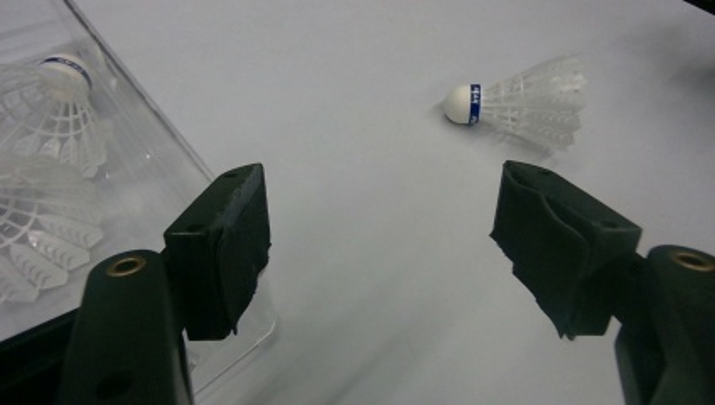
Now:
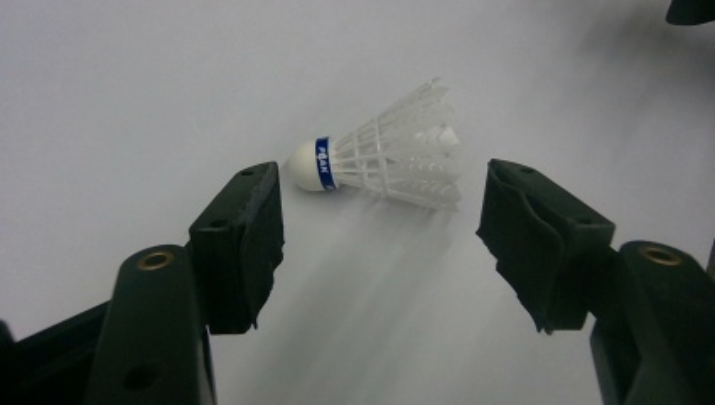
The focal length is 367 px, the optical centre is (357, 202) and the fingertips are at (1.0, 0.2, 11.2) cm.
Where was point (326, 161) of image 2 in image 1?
[478, 99]
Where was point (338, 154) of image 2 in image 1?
[484, 99]
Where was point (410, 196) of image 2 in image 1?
[534, 137]
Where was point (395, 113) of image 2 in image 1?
[534, 78]
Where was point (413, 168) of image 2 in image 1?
[542, 118]
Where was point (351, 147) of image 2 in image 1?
[495, 96]
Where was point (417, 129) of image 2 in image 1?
[552, 90]
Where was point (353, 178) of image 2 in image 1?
[492, 118]
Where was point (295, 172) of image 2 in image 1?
[451, 105]
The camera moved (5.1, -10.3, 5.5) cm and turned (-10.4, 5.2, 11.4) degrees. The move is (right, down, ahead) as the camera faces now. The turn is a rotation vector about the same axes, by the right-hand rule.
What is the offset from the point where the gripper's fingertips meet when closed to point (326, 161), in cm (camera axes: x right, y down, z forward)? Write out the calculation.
In image 1: (478, 99)
Lens distortion: small
Corrected for the turn = (478, 99) rotated by (10.4, -5.2, -11.4) degrees = (419, 6)
Parallax in y = 6 - 161 = -155 px
Pixels from centre = 6 - 202 = -196 px
Depth = (focal length * move down - pixels from centre * move ahead) / parallax = (367 * (-10.3) - (-196) * 5.5) / (-155) = (-3780.1 - (-1078)) / (-155) = -2702.1 / (-155) = 17.4 cm
Right of the camera = (x - centre x) * depth / focal length = (326 - 357) * 17.4 / 367 = -1.5 cm
Down from the camera = (y - centre y) * depth / focal length = (161 - 202) * 17.4 / 367 = -1.9 cm
From the fingertips = (right, down, depth) - fingertips = (-1.5, -1.9, 17.4) - (1.0, 0.2, 11.2) = (-2.5, -2.1, 6.2) cm
Between the fingers? no
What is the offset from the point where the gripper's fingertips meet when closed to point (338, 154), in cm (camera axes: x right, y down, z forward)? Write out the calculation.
In image 1: (484, 99)
Lens distortion: small
Corrected for the turn = (484, 99) rotated by (10.4, -5.2, -11.4) degrees = (425, 5)
Parallax in y = 5 - 154 = -149 px
Pixels from centre = 5 - 202 = -197 px
Depth = (focal length * move down - pixels from centre * move ahead) / parallax = (367 * (-10.3) - (-197) * 5.5) / (-149) = (-3780.1 - (-1083.5)) / (-149) = -2696.6 / (-149) = 18.1 cm
Right of the camera = (x - centre x) * depth / focal length = (338 - 357) * 18.1 / 367 = -0.9 cm
Down from the camera = (y - centre y) * depth / focal length = (154 - 202) * 18.1 / 367 = -2.4 cm
From the fingertips = (right, down, depth) - fingertips = (-0.9, -2.4, 18.1) - (1.0, 0.2, 11.2) = (-1.9, -2.6, 6.9) cm
Between the fingers? no
